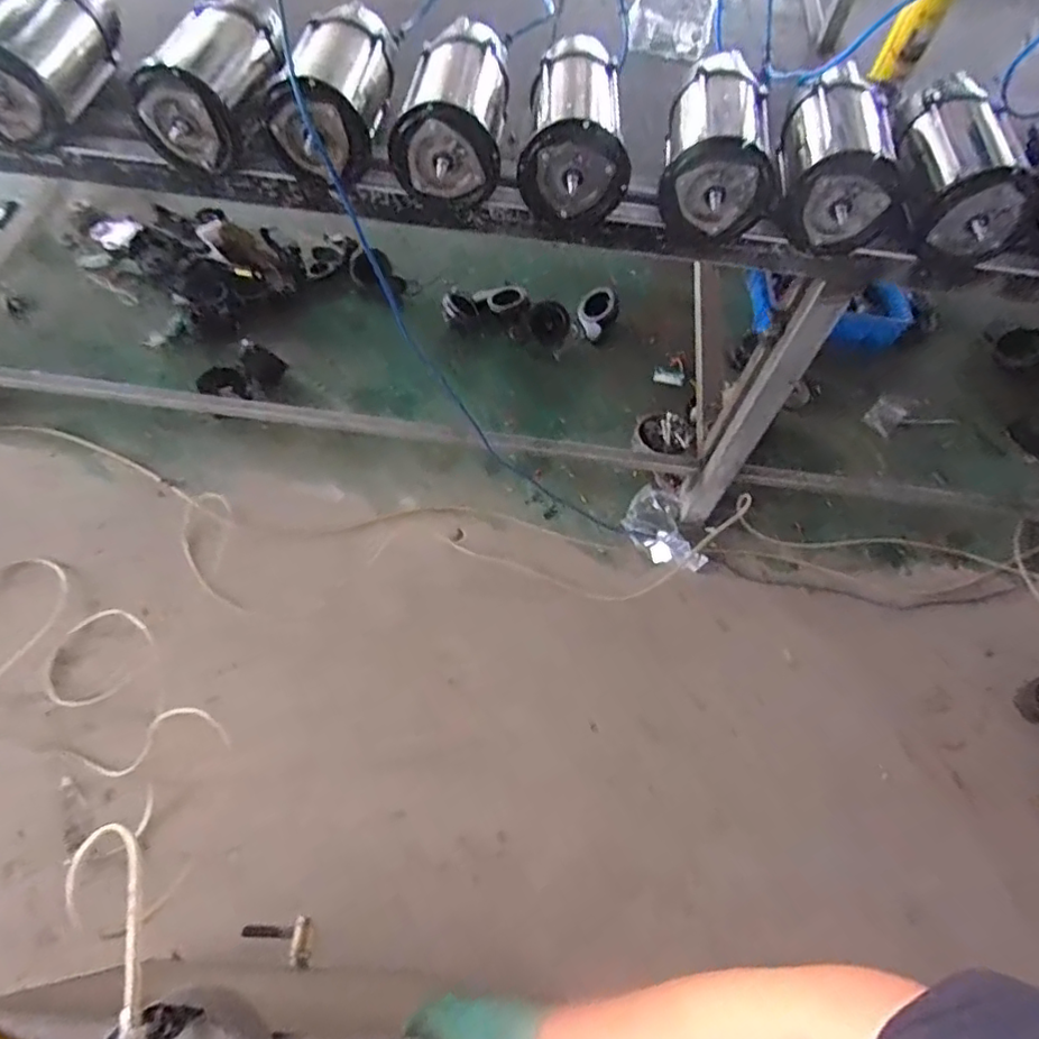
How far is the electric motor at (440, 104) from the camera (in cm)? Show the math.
Opposite edges: (463, 16), (439, 214)
Physical size ≈ 27.8 cm
Size in the image = √((463 - 439)² + (214 - 16)²) = 199 px
Focal length ≈ 640 px
Depth = focal length · physical size / size in the image = 640 · 27.8 / 199 = 89.4 cm
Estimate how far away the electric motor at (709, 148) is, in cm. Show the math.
Opposite edges: (721, 51), (720, 246)
Physical size ≈ 27.3 cm
Size in the image = √((721 - 720)² + (246 - 51)²) = 195 px
Depth = focal length · physical size / size in the image = 640 · 27.3 / 195 = 89.6 cm
